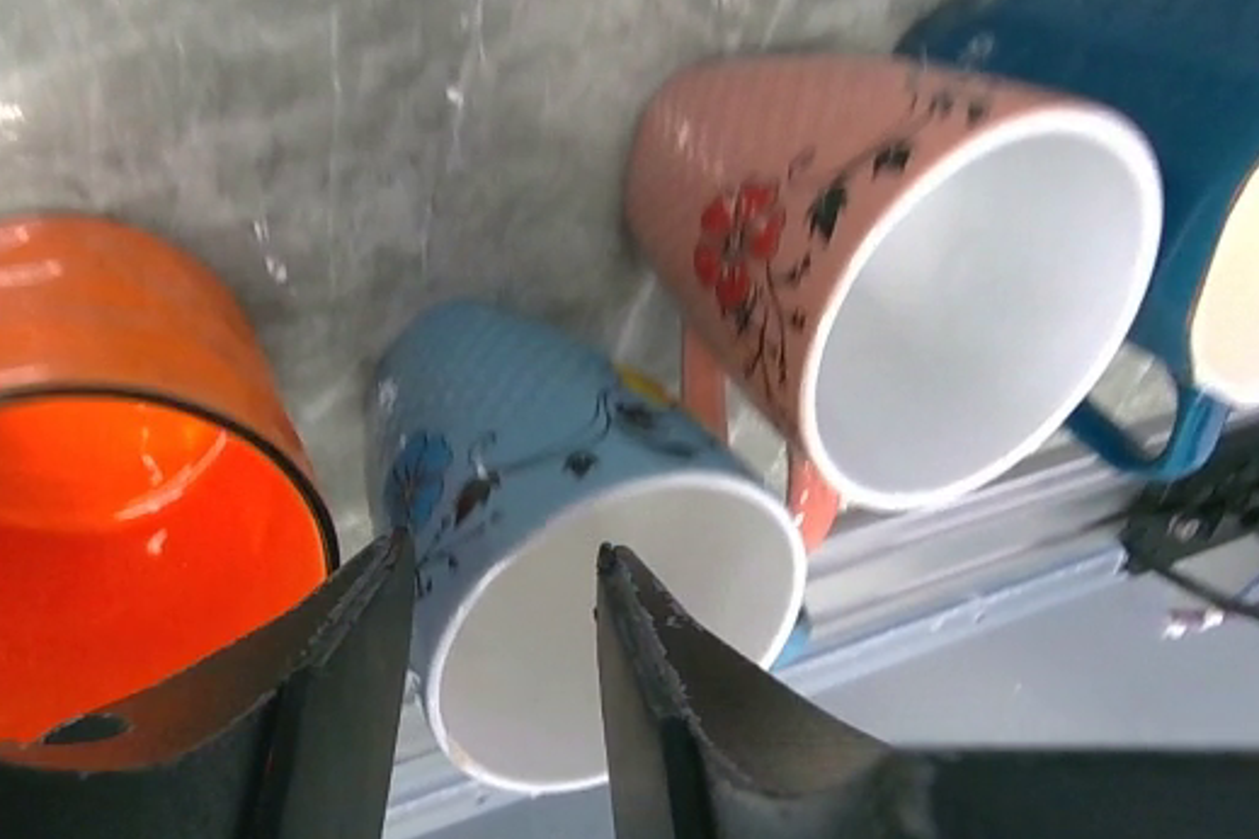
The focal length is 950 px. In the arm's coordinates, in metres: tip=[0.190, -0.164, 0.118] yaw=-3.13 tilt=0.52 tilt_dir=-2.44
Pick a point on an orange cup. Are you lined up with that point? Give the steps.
Orange cup: at (52, 495)
Spot straight below the gripper: (445, 465)
Error right in the image ≈ -0.075 m
Error up in the image ≈ -0.037 m
Image right, in the arm's axes = (cos(yaw), sin(yaw)) = (cos(-3.13), sin(-3.13)) = (-1.000, -0.012)
Image up, in the arm's axes = (-sin(yaw), cos(yaw)) = (0.012, -1.000)
Move = error right * image right + error up * image up = -0.075 * (-1.000, -0.012) + (-0.037) * (0.012, -1.000) = (0.075, 0.038) m
Target = tip + move = (0.190, -0.164) + (0.075, 0.038) = (0.265, -0.126) m
Length of the move = sqrt(0.075^2 + 0.038^2) = 0.084 m
Lined up (within 0.02 m)? 0.084 >= 0.02, so no
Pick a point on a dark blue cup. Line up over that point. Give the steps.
Dark blue cup: at (1206, 54)
Spot straight below the gripper: (445, 465)
Error right in the image ≈ 0.153 m
Error up in the image ≈ 0.063 m
Image right, in the arm's axes = (cos(yaw), sin(yaw)) = (cos(-3.13), sin(-3.13)) = (-1.000, -0.012)
Image up, in the arm's axes = (-sin(yaw), cos(yaw)) = (0.012, -1.000)
Move = error right * image right + error up * image up = 0.153 * (-1.000, -0.012) + 0.063 * (0.012, -1.000) = (-0.152, -0.065) m
Target = tip + move = (0.190, -0.164) + (-0.152, -0.065) = (0.038, -0.229) m
Length of the move = sqrt((-0.152)^2 + (-0.065)^2) = 0.165 m
Already lined up (within 0.02 m)? 0.165 >= 0.02, so no
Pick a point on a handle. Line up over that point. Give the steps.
Handle: at (1201, 415)
Spot straight below the gripper: (445, 465)
Error right in the image ≈ 0.181 m
Error up in the image ≈ -0.017 m (measured in the arm's xy plane; from this camera angle, the point appears above the landing spot)
Image right, in the arm's axes = (cos(yaw), sin(yaw)) = (cos(-3.13), sin(-3.13)) = (-1.000, -0.012)
Image up, in the arm's axes = (-sin(yaw), cos(yaw)) = (0.012, -1.000)
Move = error right * image right + error up * image up = 0.181 * (-1.000, -0.012) + (-0.017) * (0.012, -1.000) = (-0.181, 0.015) m
Target = tip + move = (0.190, -0.164) + (-0.181, 0.015) = (0.009, -0.149) m
Length of the move = sqrt((-0.181)^2 + 0.015^2) = 0.182 m
Already lined up (within 0.02 m)? 0.182 >= 0.02, so no
